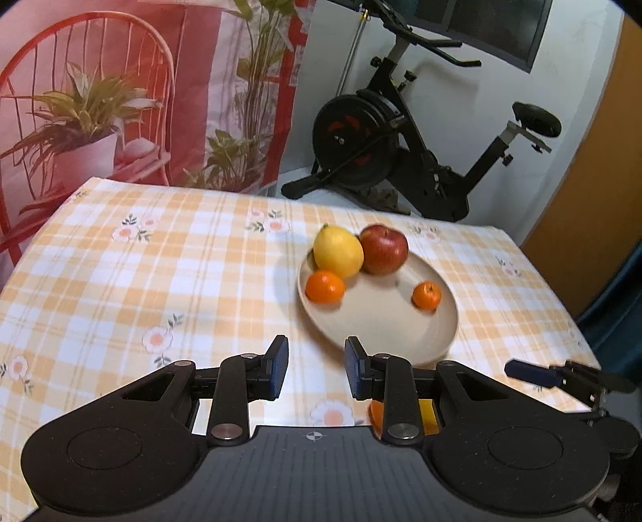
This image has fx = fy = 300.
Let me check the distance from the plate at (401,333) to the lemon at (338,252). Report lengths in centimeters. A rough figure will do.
My estimate is 11 centimeters.

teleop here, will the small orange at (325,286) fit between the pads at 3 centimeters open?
no

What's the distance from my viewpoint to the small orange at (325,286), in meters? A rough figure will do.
Somewhere near 0.31 meters.

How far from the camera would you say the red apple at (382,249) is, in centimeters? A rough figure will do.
Approximately 34 centimeters.

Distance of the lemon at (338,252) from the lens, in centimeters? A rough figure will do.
33 centimeters, roughly.

